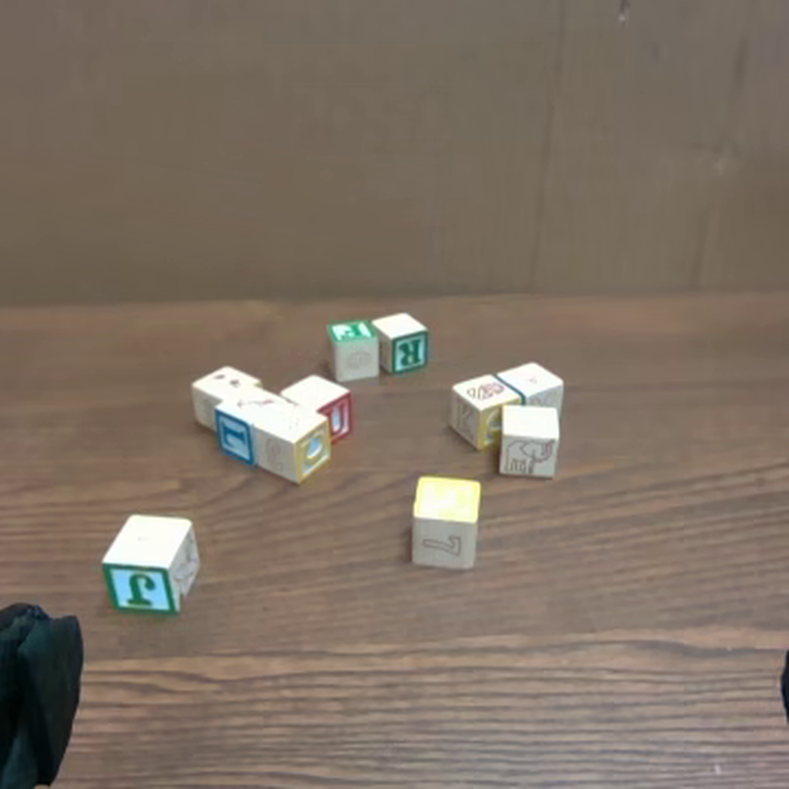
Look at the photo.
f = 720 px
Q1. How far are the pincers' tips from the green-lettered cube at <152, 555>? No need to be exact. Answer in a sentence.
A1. The distance from the fingertips to the green-lettered cube at <152, 555> is 24 cm.

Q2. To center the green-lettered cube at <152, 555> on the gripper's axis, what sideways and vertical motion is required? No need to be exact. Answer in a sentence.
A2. The in-plane displacement from the gripper axis to the green-lettered cube at <152, 555> amounts to 11 cm to the left and 12 cm down.

